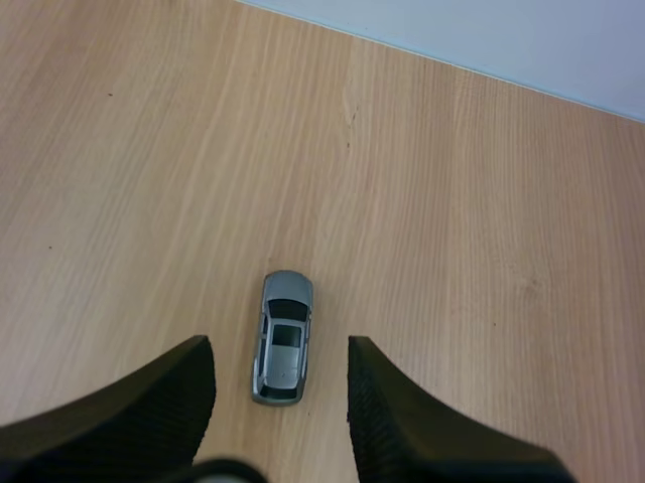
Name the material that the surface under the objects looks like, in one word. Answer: Wood
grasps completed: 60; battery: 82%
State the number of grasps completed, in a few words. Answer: 60 grasps
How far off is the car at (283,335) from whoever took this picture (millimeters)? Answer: Approx. 188 mm.
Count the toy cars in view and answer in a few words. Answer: One toy car
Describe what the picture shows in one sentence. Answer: A small grey toy car sits on a light wood-grain surface between two dark gripper fingers, with a pale area beyond the edge at the top right.
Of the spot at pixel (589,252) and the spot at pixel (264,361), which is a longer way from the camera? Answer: The spot at pixel (589,252).
